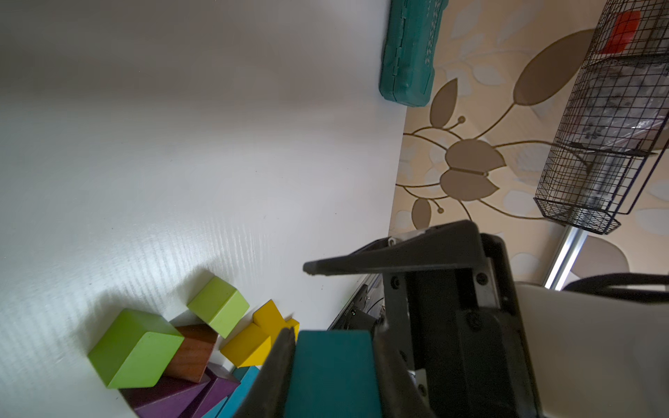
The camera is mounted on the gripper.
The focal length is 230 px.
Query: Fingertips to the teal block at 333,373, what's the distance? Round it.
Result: I estimate 2 cm.
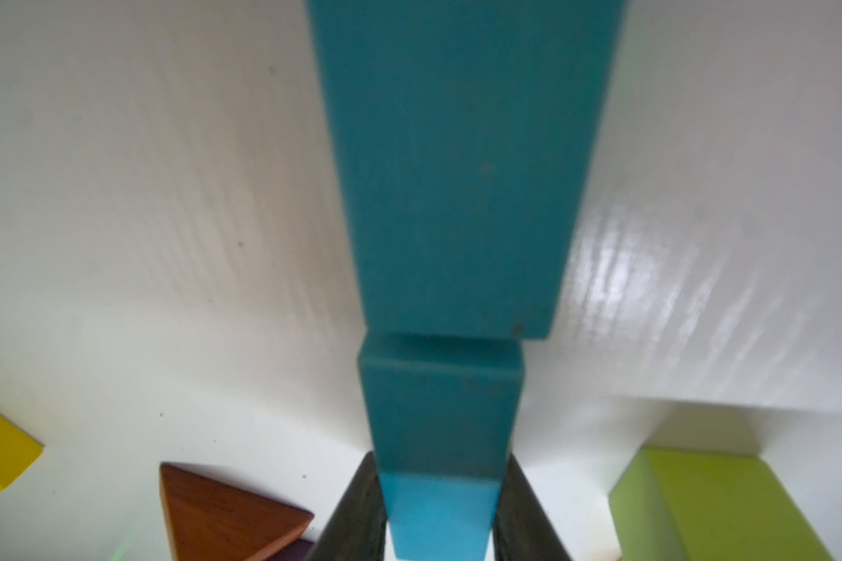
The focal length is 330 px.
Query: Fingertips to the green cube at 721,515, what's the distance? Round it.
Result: I estimate 7 cm.
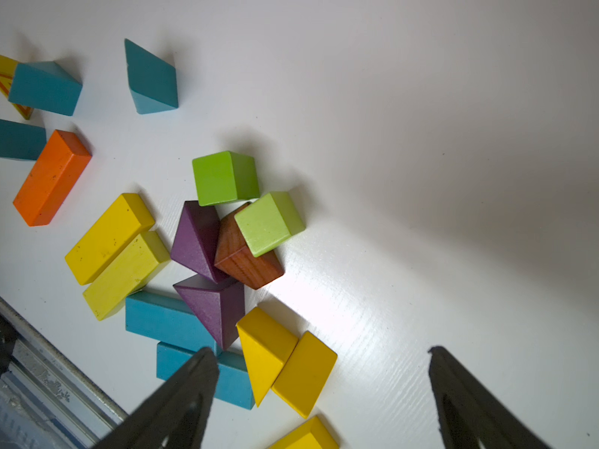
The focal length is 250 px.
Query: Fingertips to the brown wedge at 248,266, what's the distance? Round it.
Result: I estimate 9 cm.
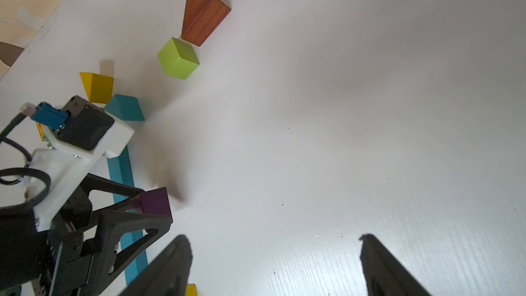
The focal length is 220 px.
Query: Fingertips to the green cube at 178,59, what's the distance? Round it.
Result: I estimate 23 cm.
